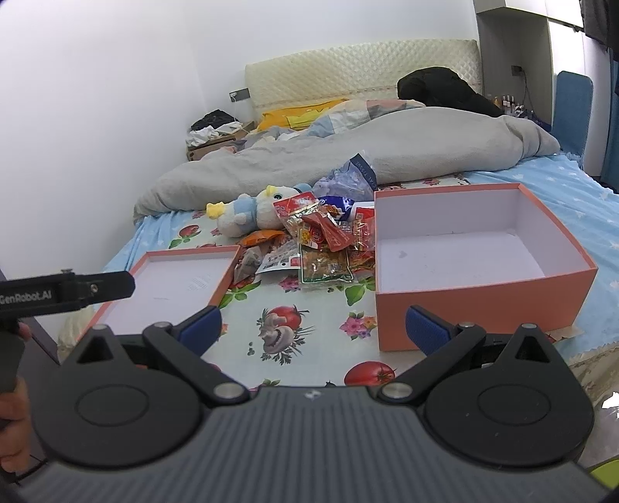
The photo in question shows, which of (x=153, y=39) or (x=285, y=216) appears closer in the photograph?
(x=285, y=216)

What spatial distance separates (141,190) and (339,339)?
5.103 feet

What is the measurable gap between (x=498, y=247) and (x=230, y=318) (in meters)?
0.58

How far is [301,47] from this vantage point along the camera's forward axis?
1.82m

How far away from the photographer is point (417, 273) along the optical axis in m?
0.53

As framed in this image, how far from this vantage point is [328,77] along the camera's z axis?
1860 mm

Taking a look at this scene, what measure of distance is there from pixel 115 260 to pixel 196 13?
2171mm

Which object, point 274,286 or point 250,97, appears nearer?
point 274,286

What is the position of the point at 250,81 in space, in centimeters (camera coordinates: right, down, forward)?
(-49.4, -123.8, 195.4)

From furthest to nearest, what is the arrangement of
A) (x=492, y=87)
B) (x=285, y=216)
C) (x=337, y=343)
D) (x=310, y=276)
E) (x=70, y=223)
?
(x=492, y=87)
(x=70, y=223)
(x=285, y=216)
(x=310, y=276)
(x=337, y=343)

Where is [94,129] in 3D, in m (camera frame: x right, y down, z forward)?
(-1.124, -0.569, 1.063)

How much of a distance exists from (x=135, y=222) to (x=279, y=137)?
71.5cm

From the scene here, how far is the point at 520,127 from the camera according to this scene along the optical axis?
0.80 metres

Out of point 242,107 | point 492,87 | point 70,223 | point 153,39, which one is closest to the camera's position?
point 70,223

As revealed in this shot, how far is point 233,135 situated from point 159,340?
1.98 m

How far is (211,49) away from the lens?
1875 mm

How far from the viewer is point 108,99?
1.12 metres

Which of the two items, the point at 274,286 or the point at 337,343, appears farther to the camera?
the point at 274,286

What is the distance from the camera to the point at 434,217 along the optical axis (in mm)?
577

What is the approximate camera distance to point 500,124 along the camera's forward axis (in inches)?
32.59

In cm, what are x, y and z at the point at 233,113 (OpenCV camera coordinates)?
(-68.9, -107.3, 220.2)

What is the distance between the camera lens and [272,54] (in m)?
1.88

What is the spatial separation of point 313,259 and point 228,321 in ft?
0.69
